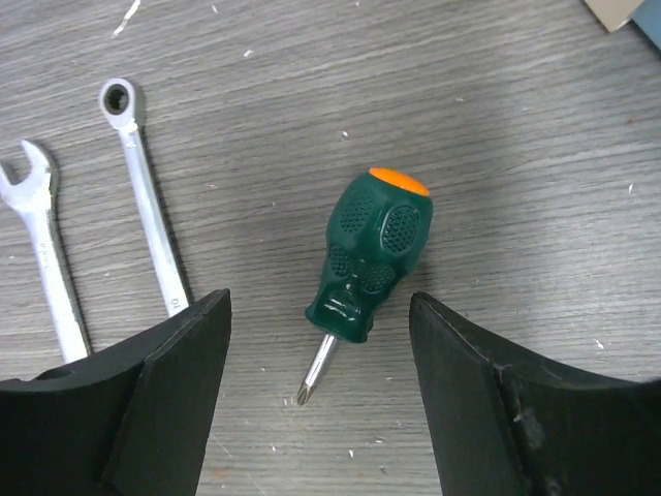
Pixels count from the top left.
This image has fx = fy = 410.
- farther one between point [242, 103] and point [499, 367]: Point [242, 103]
